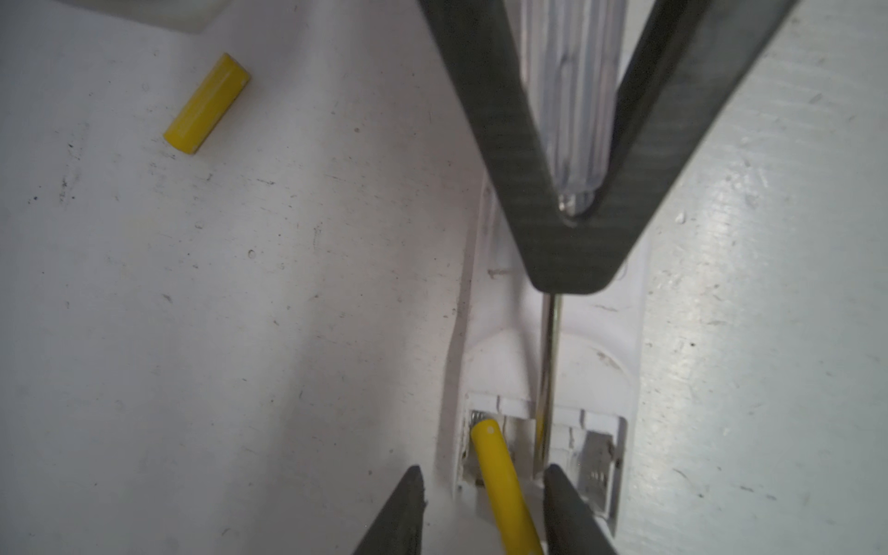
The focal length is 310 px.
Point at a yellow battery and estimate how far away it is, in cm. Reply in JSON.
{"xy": [223, 83], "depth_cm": 13.2}
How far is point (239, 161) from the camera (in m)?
0.14
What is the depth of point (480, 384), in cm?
10.2
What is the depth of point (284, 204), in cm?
13.3
